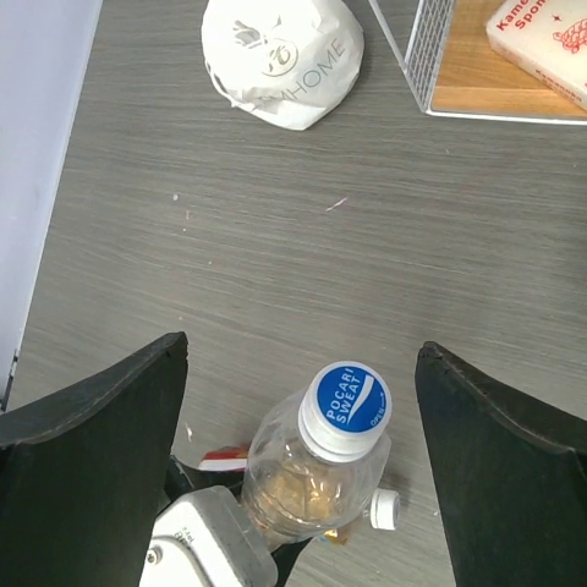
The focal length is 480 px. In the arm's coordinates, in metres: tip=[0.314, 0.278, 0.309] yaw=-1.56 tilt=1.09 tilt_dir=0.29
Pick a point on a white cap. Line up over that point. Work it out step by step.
White cap: pixel (345, 410)
Spot straight below the gripper: (462, 359)
Offset right in the image ≈ 0.008 m, ignoring height (the point only appears left of the landing spot because of the viewpoint)
Offset up in the image ≈ -0.019 m
Image right, in the arm's axes = (cos(yaw), sin(yaw)) = (cos(-1.56), sin(-1.56)) = (0.011, -1.000)
Image up, in the arm's axes = (-sin(yaw), cos(yaw)) = (1.000, 0.011)
Move = offset right * image right + offset up * image up = 0.008 * (0.011, -1.000) + (-0.019) * (1.000, 0.011) = (-0.019, -0.008) m
New position = tip + move = (0.314, 0.278) + (-0.019, -0.008) = (0.295, 0.270) m
Distance to move = sqrt((-0.019)^2 + (-0.008)^2) = 0.021 m
Lined up already (within 0.02 m)? 0.021 >= 0.02, so no
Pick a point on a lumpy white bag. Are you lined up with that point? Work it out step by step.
Lumpy white bag: pixel (283, 58)
Spot straight below the gripper: (462, 359)
Offset right in the image ≈ -0.114 m
Offset up in the image ≈ 0.247 m
Image right, in the arm's axes = (cos(yaw), sin(yaw)) = (cos(-1.56), sin(-1.56)) = (0.011, -1.000)
Image up, in the arm's axes = (-sin(yaw), cos(yaw)) = (1.000, 0.011)
Move = offset right * image right + offset up * image up = -0.114 * (0.011, -1.000) + 0.247 * (1.000, 0.011) = (0.246, 0.117) m
New position = tip + move = (0.314, 0.278) + (0.246, 0.117) = (0.560, 0.395) m
Distance to move = sqrt(0.246^2 + 0.117^2) = 0.272 m
Lined up (within 0.02 m)? 0.272 >= 0.02, so no
